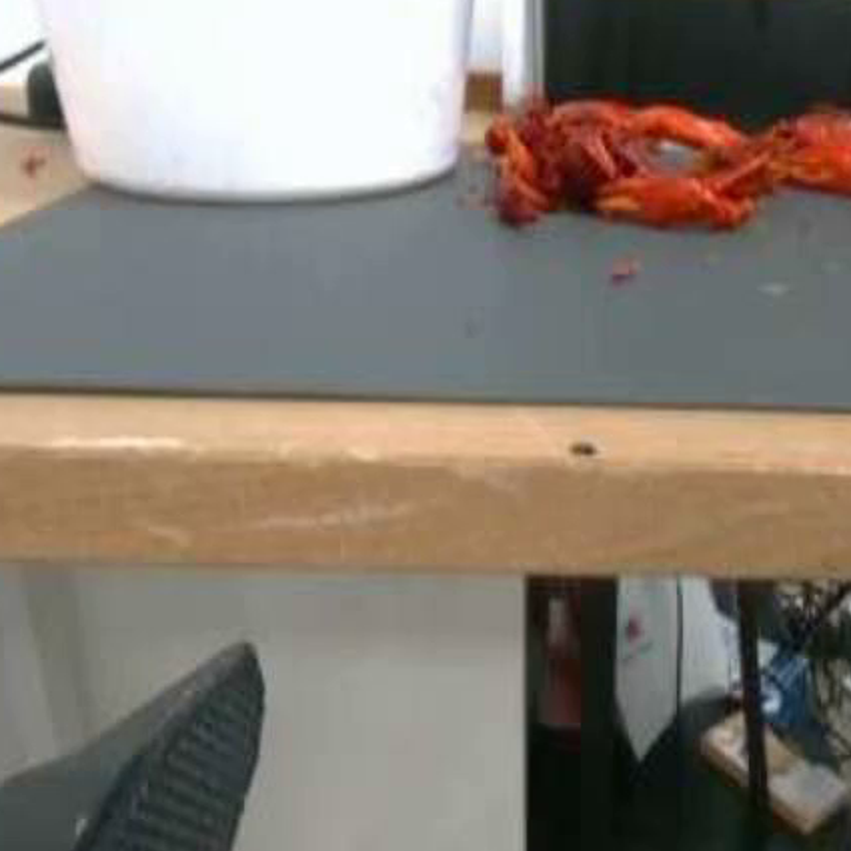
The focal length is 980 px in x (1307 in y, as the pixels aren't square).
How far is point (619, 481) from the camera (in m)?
0.227
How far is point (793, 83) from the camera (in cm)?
69.7
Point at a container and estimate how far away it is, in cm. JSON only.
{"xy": [243, 59], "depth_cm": 40.8}
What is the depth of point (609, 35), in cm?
67.6
